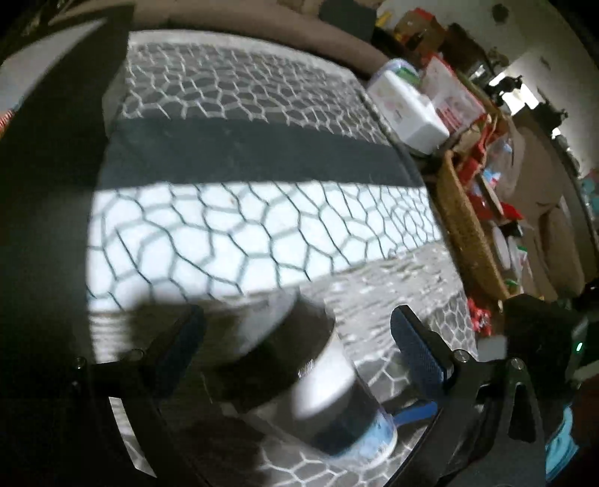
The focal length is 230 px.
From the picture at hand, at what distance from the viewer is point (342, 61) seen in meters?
0.844

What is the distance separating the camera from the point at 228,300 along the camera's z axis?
5.91 inches

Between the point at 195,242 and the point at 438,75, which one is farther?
the point at 438,75

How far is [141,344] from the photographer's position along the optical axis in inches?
4.35

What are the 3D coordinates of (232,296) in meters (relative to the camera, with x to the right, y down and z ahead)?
(-0.045, 0.038, 0.153)

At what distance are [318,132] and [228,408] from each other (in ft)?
1.015

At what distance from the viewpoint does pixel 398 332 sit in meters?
0.099

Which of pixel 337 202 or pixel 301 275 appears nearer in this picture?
pixel 301 275

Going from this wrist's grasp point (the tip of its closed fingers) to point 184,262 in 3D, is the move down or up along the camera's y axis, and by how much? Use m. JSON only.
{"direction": "up", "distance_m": 0.021}

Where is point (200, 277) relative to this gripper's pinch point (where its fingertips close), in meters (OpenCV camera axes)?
(-0.067, -0.010, 0.017)

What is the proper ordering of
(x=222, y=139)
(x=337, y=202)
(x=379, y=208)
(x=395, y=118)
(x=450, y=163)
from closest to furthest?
1. (x=222, y=139)
2. (x=337, y=202)
3. (x=379, y=208)
4. (x=450, y=163)
5. (x=395, y=118)

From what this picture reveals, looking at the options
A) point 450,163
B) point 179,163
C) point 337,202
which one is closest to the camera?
point 179,163

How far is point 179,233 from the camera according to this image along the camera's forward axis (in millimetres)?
152

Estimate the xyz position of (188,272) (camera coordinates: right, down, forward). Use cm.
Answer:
(-7.5, 2.1, 14.5)

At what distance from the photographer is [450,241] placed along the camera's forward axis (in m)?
0.319

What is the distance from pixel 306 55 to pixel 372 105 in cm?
21.2

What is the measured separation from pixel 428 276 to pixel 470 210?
0.117m

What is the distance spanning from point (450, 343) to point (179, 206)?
34.9 centimetres

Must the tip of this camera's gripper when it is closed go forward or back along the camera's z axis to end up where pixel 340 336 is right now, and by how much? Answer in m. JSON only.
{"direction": "forward", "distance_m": 0.047}

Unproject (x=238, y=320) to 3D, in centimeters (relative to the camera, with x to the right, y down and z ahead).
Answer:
(-4.1, 5.4, 14.8)

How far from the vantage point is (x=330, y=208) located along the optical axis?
0.751 ft

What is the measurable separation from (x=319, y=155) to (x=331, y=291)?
0.158 m

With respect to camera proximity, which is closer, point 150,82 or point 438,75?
point 150,82

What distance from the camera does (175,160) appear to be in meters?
0.172

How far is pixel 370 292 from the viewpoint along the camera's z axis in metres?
0.210

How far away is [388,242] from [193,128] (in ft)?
0.801

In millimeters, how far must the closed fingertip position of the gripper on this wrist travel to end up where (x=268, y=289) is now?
42
